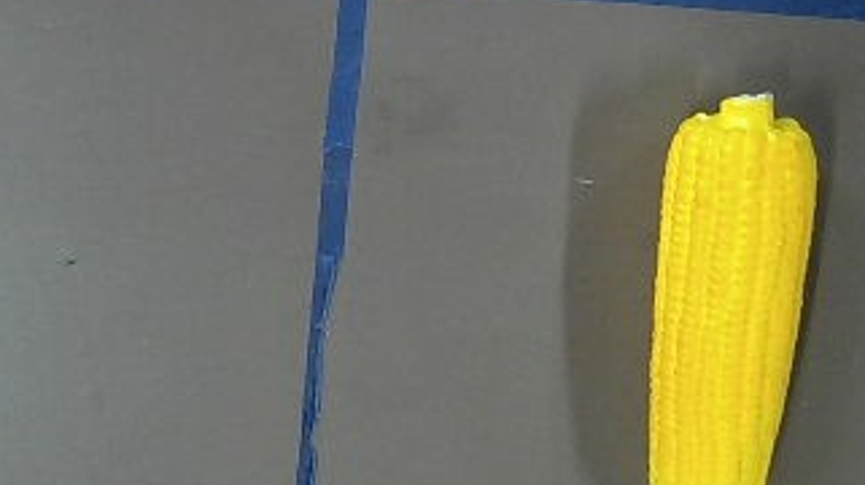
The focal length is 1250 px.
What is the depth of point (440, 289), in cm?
46.2
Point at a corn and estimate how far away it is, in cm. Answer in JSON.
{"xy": [742, 165], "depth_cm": 41.4}
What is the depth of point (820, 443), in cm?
48.9
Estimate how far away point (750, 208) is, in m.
0.416
